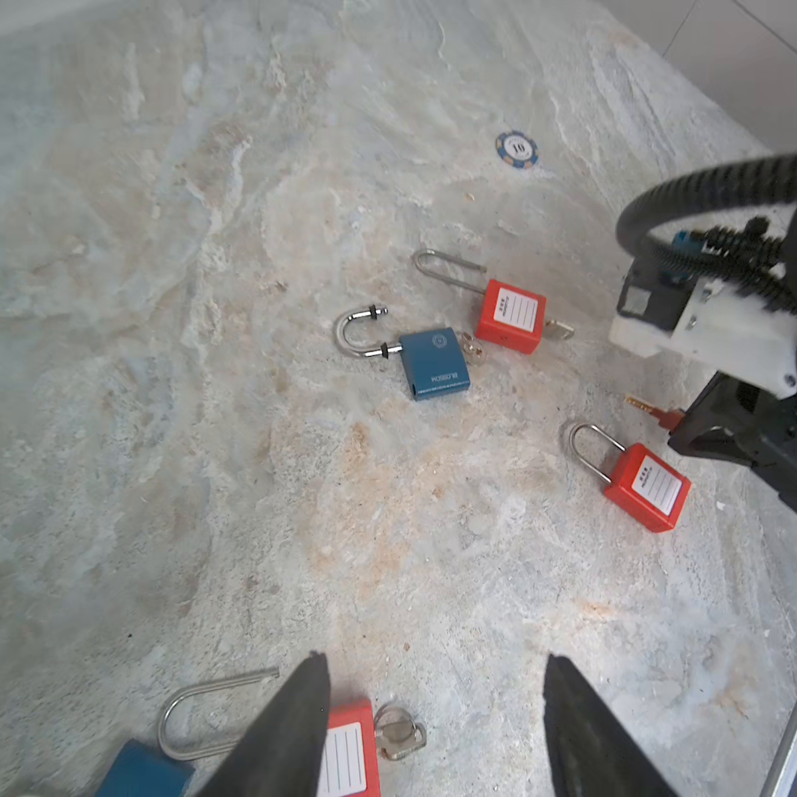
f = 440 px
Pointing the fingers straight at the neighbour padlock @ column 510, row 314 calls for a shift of 6 centimeters right and 1 centimeter up.
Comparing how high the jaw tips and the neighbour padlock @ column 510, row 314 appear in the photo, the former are lower.
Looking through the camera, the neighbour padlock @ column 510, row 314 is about 32 centimeters away.
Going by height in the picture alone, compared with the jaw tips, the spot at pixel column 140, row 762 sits lower.
